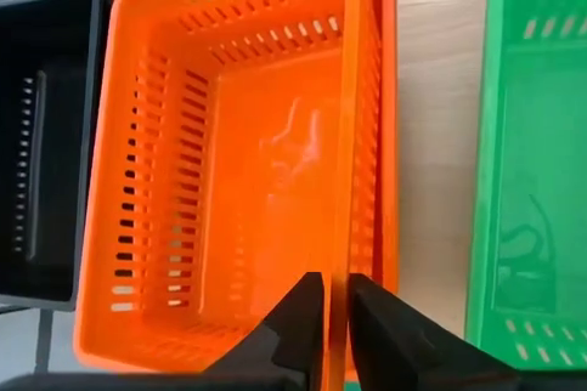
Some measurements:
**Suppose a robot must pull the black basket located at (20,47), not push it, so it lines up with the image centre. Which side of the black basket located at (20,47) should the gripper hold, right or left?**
Right.

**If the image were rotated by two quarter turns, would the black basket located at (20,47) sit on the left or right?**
Right.

